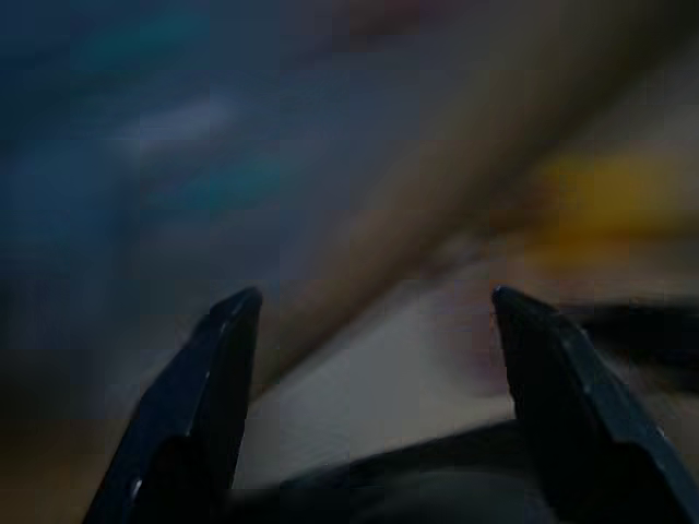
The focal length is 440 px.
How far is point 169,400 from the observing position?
7.1cm

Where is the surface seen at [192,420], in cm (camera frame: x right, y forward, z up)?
(-2.5, 6.8, -2.5)

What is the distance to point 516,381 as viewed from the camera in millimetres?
102

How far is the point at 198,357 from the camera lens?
0.079m

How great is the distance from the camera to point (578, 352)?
0.079m

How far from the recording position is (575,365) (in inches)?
3.00

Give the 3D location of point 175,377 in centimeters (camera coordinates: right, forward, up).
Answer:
(-3.0, 7.5, -2.0)

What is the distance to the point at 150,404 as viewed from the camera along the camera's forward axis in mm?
71

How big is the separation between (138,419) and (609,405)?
75 mm

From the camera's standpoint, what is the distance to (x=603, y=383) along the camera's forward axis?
7.3 centimetres

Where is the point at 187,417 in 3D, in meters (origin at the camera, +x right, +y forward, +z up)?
(-0.026, 0.068, -0.024)

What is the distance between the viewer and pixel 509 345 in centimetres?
10.3

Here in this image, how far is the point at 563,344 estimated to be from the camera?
0.264 ft
